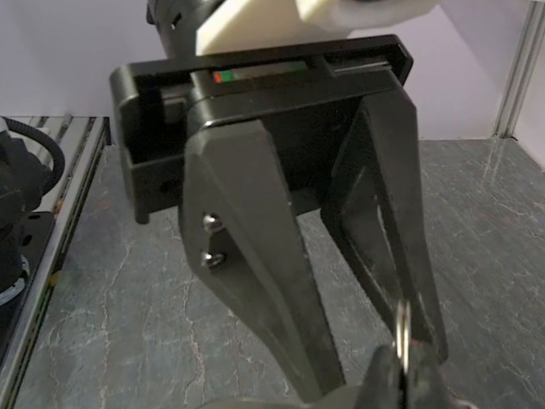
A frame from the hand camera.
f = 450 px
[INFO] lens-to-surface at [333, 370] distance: 130mm.
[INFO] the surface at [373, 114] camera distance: 150mm.
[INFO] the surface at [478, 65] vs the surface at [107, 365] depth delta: 313mm.
